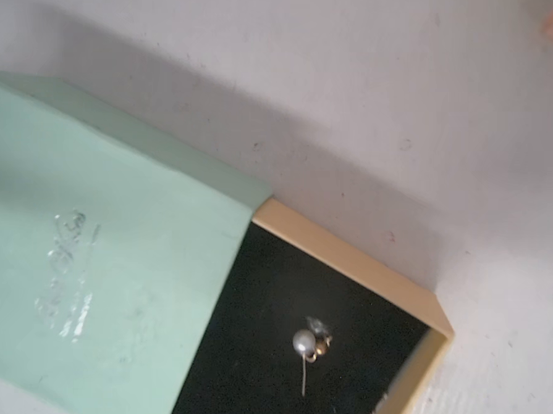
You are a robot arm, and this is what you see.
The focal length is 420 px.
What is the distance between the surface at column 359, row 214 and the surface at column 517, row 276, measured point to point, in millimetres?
61 mm
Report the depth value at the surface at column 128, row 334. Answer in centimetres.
12.7 cm
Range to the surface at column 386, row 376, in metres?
0.149 m
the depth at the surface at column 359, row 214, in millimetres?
151 mm
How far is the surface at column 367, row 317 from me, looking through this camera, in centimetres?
14.6 cm
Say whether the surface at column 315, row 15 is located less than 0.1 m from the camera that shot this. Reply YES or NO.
NO
